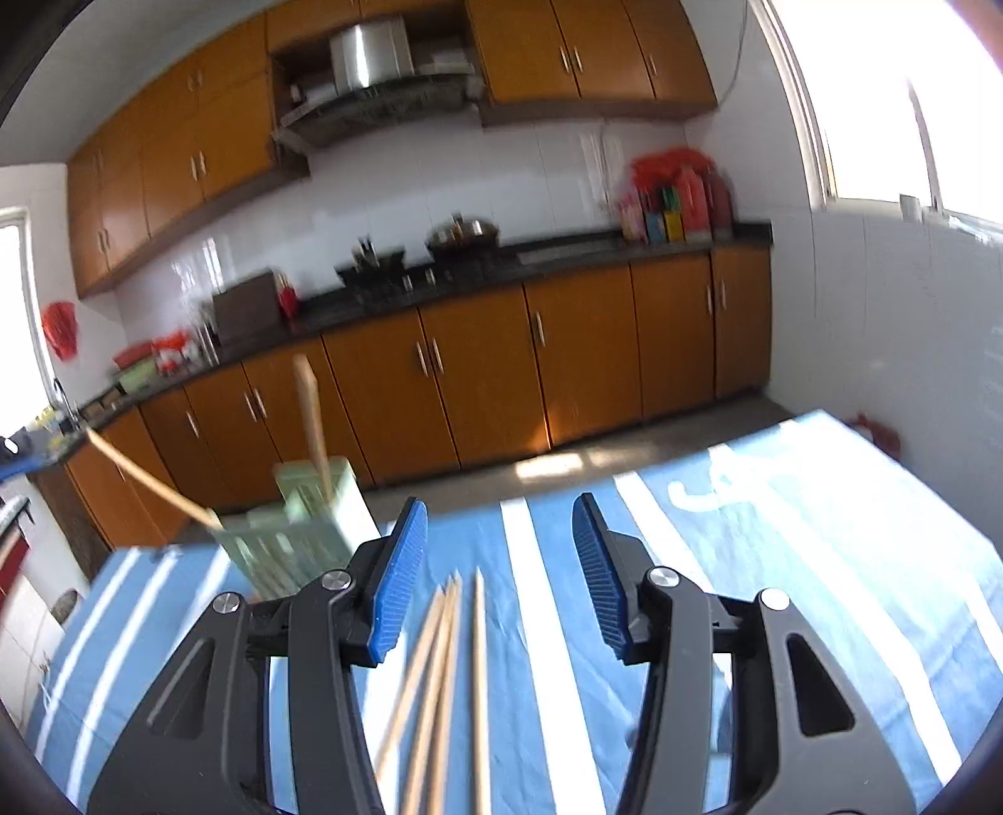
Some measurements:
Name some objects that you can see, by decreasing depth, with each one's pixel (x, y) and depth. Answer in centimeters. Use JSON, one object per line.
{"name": "brown wooden cabinet", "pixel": [483, 361], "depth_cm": 141.6}
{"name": "brown wooden cabinet", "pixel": [585, 323], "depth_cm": 139.8}
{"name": "brown wooden cabinet", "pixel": [384, 375], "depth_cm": 138.9}
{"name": "brown wooden cabinet", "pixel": [234, 431], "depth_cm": 138.9}
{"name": "brown wooden cabinet", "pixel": [674, 298], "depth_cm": 138.8}
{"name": "brown wooden cabinet", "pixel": [741, 274], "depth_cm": 136.5}
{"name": "brown wooden cabinet", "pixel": [270, 376], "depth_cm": 132.1}
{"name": "brown wooden cabinet", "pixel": [168, 418], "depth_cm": 131.8}
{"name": "wooden stick", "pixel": [414, 673], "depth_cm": 24.8}

